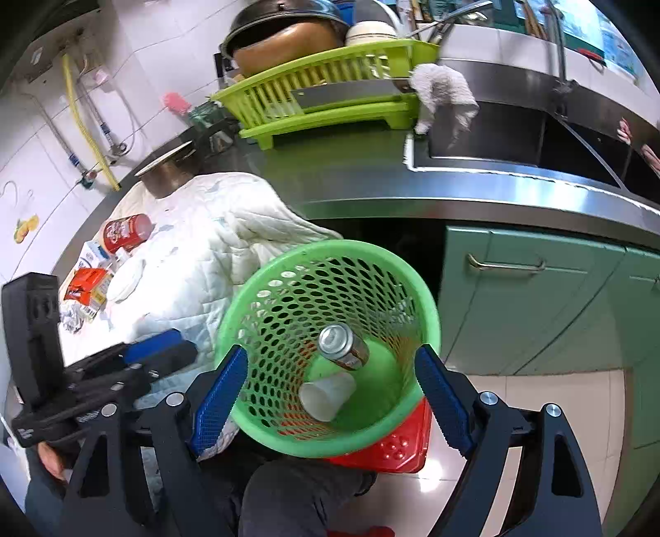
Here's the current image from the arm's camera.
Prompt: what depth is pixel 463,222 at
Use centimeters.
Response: 28.9 centimeters

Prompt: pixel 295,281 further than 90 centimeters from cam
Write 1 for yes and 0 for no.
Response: 0

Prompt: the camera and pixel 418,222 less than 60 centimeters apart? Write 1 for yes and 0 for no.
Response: 1

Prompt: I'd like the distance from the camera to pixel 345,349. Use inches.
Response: 15.1 inches

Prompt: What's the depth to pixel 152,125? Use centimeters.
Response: 55.4 centimeters

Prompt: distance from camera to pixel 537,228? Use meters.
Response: 0.246 meters

